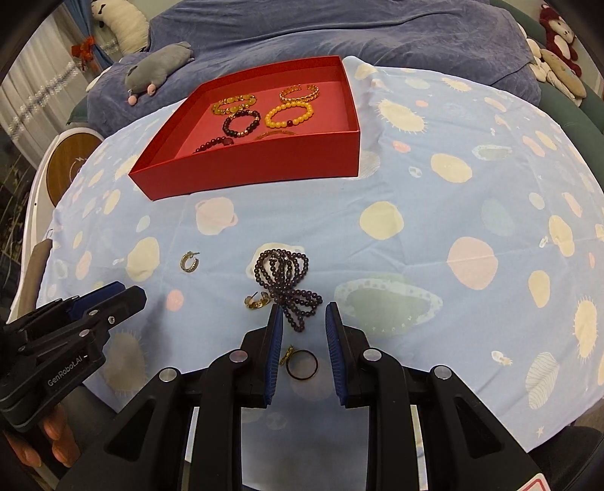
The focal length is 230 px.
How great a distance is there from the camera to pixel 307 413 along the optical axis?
121 millimetres

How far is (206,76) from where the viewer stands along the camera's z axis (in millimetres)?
684

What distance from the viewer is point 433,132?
0.22m

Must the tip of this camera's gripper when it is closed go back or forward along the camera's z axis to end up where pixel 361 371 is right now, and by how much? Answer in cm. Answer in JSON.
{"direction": "back", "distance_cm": 5.4}

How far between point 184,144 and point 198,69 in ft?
2.65

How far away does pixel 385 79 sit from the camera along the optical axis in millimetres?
280

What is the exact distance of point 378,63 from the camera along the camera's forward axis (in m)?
0.59

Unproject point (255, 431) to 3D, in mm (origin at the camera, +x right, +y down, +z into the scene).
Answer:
(-32, 117, 119)

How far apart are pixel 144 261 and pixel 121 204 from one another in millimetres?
141

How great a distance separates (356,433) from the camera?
0.361 feet

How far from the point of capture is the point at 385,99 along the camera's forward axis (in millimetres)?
237

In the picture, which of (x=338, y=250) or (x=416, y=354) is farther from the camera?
(x=338, y=250)

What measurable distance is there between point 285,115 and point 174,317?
0.27m

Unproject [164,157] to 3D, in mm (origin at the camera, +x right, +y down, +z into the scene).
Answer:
(-183, -128, 251)

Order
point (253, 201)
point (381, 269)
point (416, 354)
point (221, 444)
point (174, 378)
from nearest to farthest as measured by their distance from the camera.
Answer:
point (221, 444), point (174, 378), point (416, 354), point (381, 269), point (253, 201)

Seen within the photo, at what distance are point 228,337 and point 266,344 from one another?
82mm

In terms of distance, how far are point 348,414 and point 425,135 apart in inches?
10.87

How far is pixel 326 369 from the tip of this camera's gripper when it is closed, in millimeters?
38

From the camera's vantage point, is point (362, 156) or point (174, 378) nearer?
point (174, 378)

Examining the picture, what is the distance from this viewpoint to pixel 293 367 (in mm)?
137

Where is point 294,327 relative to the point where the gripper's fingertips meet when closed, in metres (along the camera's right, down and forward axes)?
(-0.007, 0.011, 0.019)

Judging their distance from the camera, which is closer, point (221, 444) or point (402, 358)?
point (221, 444)

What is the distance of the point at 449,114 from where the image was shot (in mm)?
233

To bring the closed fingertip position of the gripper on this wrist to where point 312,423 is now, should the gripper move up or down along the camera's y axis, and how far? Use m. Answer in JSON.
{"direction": "down", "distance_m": 0.069}

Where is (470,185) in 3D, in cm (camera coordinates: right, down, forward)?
(16.1, -6.6, 17.5)

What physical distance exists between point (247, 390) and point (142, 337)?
162 mm

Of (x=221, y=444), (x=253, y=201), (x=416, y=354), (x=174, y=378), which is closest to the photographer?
(x=221, y=444)
